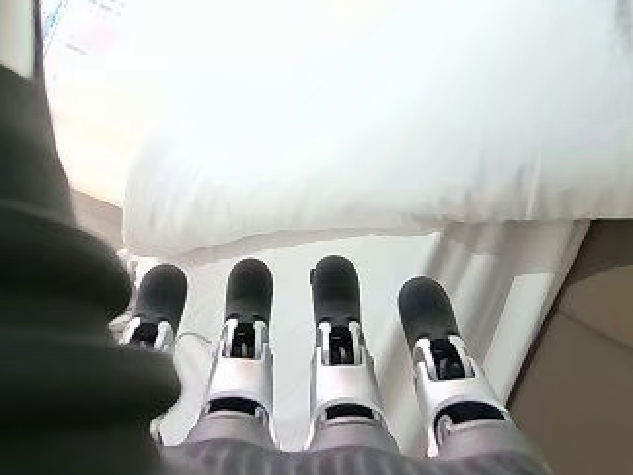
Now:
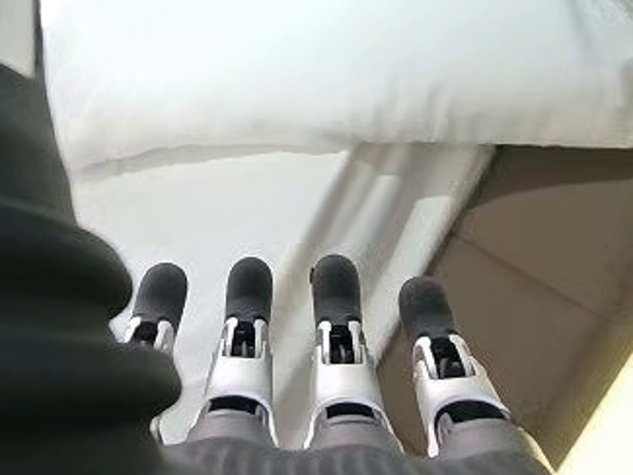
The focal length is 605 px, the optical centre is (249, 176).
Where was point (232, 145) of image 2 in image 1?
[324, 226]
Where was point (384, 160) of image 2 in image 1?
[478, 239]
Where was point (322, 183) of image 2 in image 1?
[414, 263]
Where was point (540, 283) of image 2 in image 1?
out of view
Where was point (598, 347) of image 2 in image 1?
out of view
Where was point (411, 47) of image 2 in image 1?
[495, 129]
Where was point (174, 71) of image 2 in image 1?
[265, 159]
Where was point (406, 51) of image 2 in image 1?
[490, 133]
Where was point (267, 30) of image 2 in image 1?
[352, 118]
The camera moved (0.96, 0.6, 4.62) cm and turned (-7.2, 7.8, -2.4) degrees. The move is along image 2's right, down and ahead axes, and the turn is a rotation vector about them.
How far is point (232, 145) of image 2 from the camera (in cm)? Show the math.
Match in image 1: (324, 226)
Lens distortion: small
Without the rotation = (324, 226) rotated by (7.2, -7.8, 2.4) degrees = (241, 151)
Shift in x = 241 − 232 = 9 px, too small to triangulate
Depth by eye ≈ 73.0 cm
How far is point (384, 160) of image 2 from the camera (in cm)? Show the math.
Match in image 1: (478, 239)
Lens distortion: small
Without the rotation = (478, 239) rotated by (7.2, -7.8, 2.4) degrees = (386, 169)
Shift in y = 169 − 160 = 9 px, too small to triangulate
Depth by eye ≈ 59.7 cm
